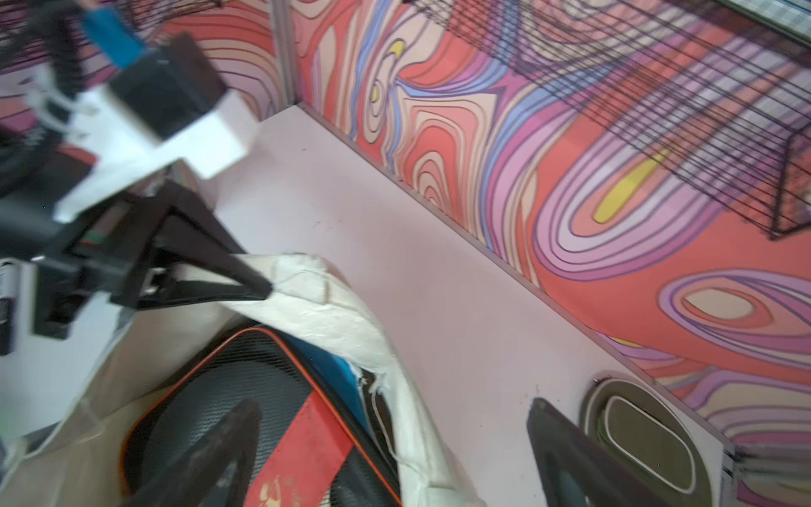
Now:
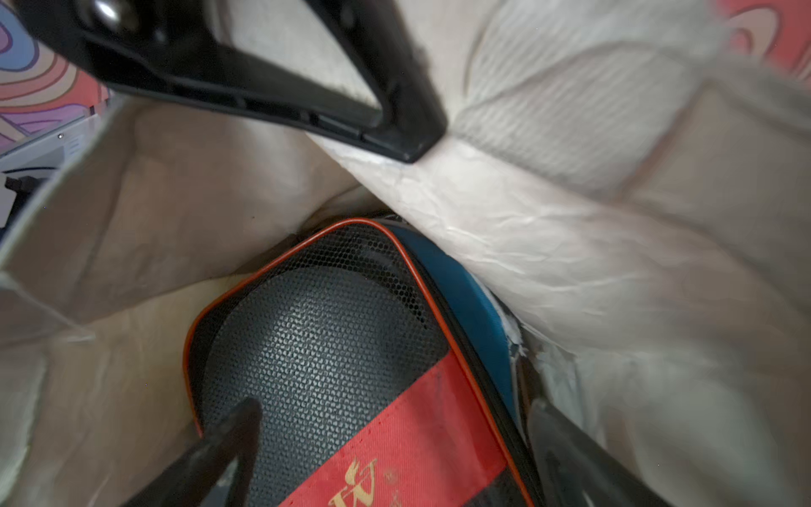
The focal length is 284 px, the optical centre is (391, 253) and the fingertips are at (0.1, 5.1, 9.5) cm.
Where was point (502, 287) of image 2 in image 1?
[323, 346]
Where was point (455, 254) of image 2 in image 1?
[296, 336]
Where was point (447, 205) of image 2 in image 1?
[283, 314]
